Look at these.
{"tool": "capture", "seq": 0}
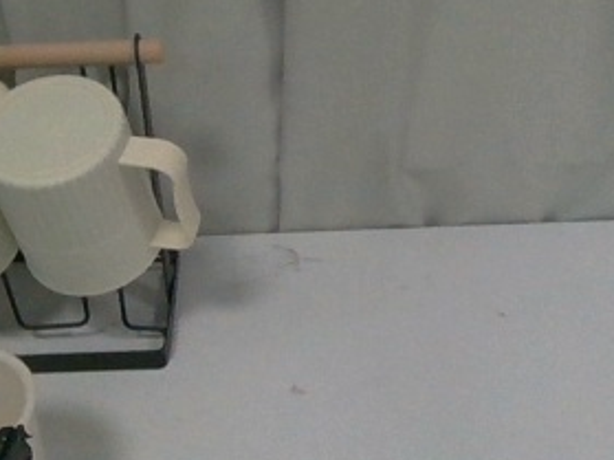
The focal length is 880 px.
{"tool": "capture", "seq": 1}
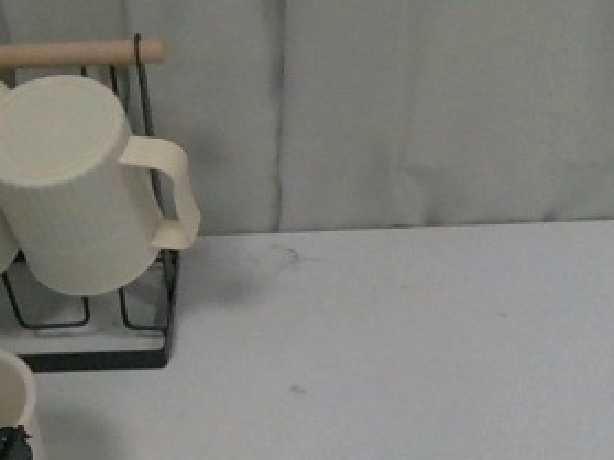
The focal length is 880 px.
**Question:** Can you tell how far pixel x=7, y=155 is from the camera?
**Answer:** Around 41.6 cm

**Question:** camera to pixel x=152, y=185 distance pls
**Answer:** Around 46.7 cm

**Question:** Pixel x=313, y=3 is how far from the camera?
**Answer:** Around 51.8 cm

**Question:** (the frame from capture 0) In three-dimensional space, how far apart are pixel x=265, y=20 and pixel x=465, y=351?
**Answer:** Around 23.3 cm

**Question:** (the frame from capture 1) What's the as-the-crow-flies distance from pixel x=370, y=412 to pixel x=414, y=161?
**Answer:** Around 19.4 cm

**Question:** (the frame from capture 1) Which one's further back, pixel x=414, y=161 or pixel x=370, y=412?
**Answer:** Pixel x=414, y=161

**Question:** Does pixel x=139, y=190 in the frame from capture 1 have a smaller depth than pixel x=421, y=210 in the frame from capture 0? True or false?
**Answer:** True

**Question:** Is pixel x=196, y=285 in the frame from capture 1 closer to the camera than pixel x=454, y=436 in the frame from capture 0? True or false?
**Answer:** False

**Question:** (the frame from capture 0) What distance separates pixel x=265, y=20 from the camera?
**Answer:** Around 53.4 cm

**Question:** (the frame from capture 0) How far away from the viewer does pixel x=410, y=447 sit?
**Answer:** Around 45.6 cm

